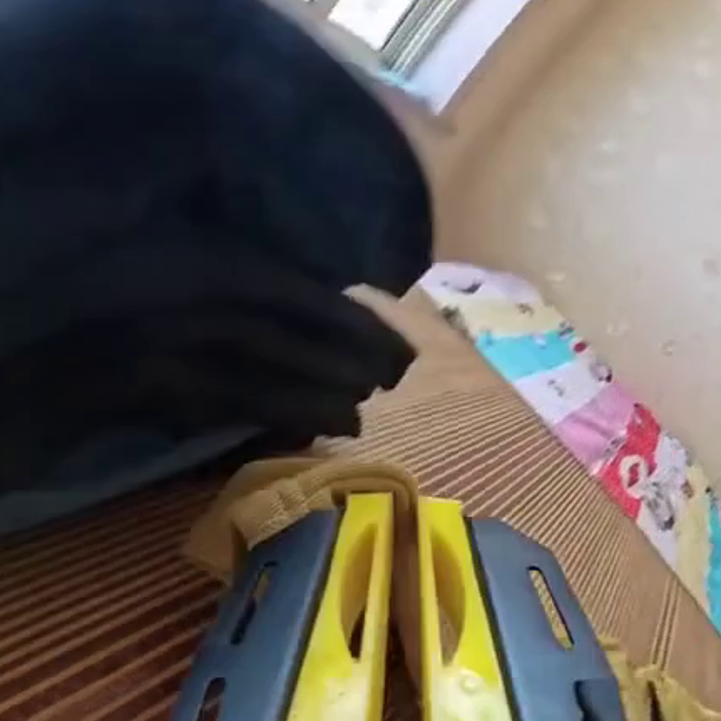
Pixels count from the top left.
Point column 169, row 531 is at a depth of 35.9 centimeters.
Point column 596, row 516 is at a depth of 77.8 centimeters.
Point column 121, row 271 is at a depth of 19.6 centimeters.
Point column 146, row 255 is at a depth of 20.5 centimeters.
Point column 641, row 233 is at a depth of 166.7 centimeters.
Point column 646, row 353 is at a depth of 167.0 centimeters.
